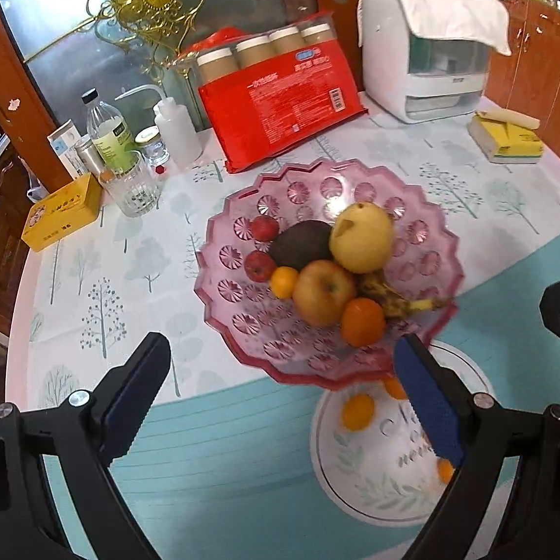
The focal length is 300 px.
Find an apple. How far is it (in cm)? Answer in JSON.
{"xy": [324, 286], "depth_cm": 28.7}
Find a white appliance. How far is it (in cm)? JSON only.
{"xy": [425, 78], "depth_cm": 41.1}
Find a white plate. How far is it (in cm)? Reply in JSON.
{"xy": [379, 472], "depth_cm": 22.4}
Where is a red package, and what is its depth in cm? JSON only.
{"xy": [262, 109], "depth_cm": 42.7}
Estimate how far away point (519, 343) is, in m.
0.263
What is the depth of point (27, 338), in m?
0.364
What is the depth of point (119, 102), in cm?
47.5
